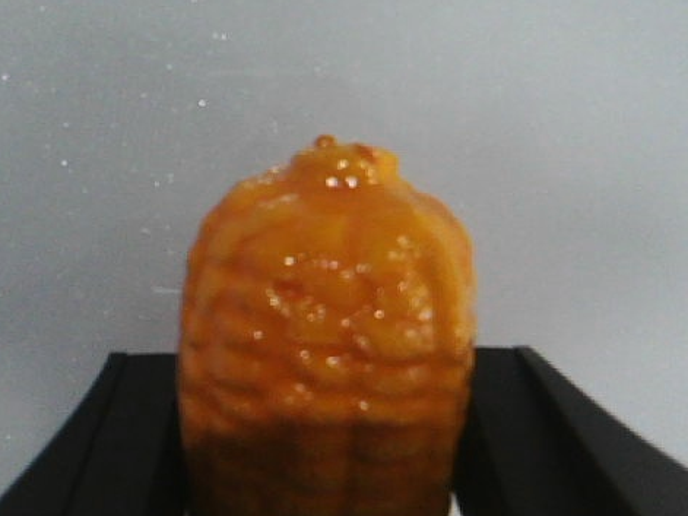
Operator: Which one is closer up, the surface at column 237, row 307 or the surface at column 24, row 429? Answer in a sentence.
Robot: Of the surface at column 237, row 307 and the surface at column 24, row 429, nearest the camera position is the surface at column 237, row 307.
Operator: Which one is closer up, the surface at column 463, row 496 or the surface at column 592, row 500? Answer in a sentence.
Robot: Of the surface at column 463, row 496 and the surface at column 592, row 500, nearest the camera position is the surface at column 592, row 500.
Operator: Which one is closer up, the surface at column 111, row 443 or the surface at column 59, row 127? Answer in a sentence.
Robot: Of the surface at column 111, row 443 and the surface at column 59, row 127, nearest the camera position is the surface at column 111, row 443.
